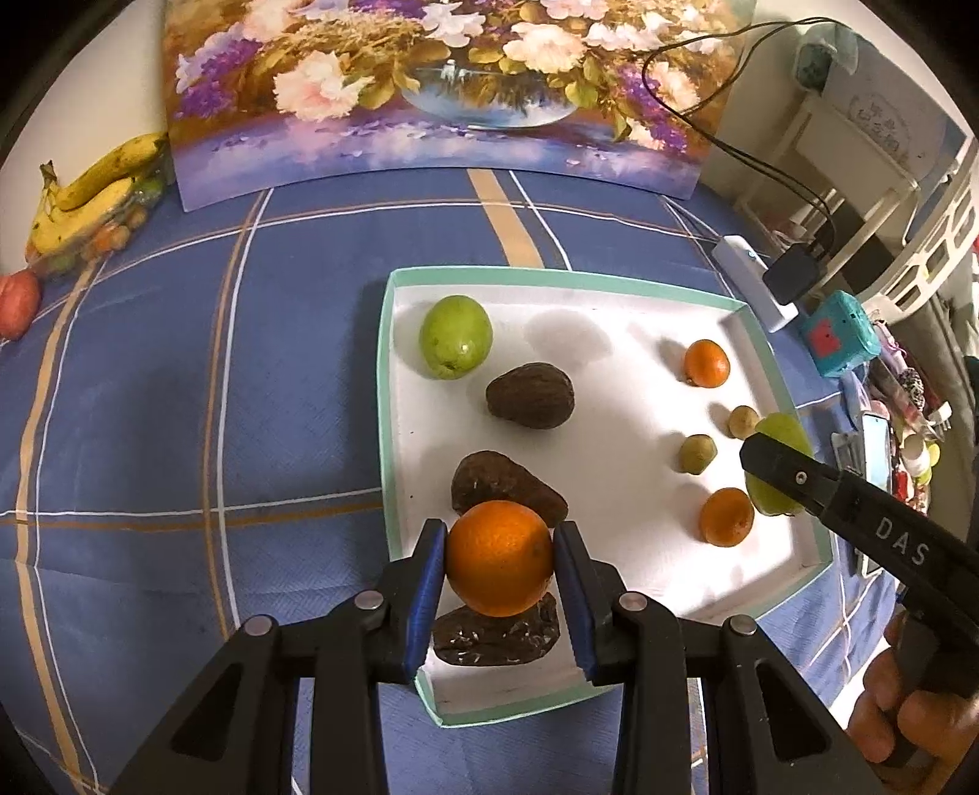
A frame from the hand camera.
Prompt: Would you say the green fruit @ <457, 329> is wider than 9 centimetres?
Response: No

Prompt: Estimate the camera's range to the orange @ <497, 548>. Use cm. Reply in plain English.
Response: The orange @ <497, 548> has a depth from the camera of 10.4 centimetres.

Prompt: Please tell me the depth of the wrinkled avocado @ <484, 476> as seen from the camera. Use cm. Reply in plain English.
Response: The distance between the lens and the wrinkled avocado @ <484, 476> is 16.1 centimetres.

